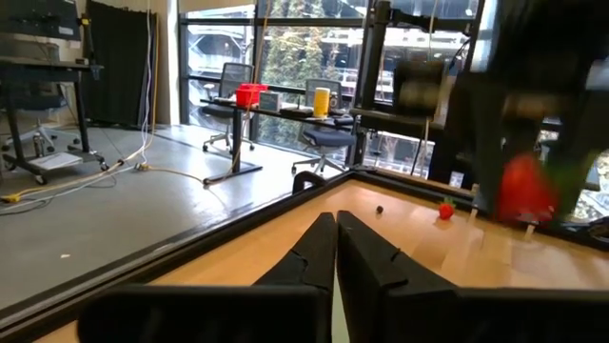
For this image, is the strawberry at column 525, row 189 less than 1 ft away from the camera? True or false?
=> True
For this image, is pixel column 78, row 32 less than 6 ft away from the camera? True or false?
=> False
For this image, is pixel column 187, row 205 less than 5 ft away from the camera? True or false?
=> False
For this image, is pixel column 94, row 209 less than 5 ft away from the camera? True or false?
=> False
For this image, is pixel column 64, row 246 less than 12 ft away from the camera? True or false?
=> True
